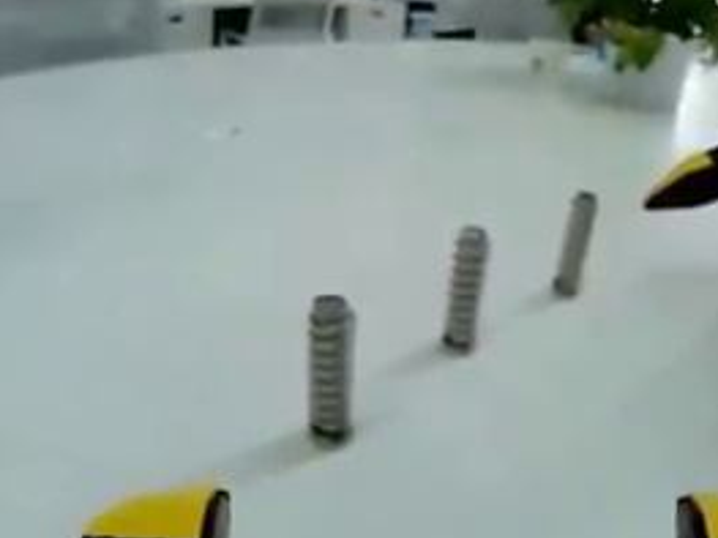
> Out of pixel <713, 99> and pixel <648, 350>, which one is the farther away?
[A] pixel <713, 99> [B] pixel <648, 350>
A
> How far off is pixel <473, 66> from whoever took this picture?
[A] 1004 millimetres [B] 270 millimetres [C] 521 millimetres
A
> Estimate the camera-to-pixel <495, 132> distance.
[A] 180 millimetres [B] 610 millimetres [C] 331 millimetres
B
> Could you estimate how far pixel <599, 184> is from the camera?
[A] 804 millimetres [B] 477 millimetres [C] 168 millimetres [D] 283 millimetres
B
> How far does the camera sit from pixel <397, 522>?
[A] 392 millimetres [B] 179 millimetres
B
